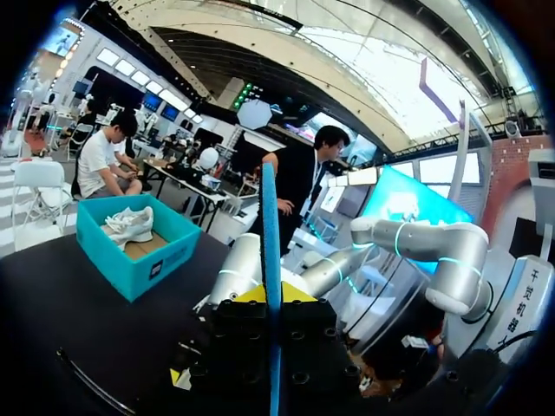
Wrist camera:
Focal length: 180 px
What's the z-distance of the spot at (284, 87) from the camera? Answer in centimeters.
The depth is 538.2 centimeters.

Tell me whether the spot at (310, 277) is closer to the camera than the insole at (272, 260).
No

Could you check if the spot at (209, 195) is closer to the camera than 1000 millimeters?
No

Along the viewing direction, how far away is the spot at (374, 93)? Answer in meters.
3.950 meters, roughly.

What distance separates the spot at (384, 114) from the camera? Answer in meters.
Roughly 4.269 meters from the viewpoint.

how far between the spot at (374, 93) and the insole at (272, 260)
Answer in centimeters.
It's about 594.6 centimeters.

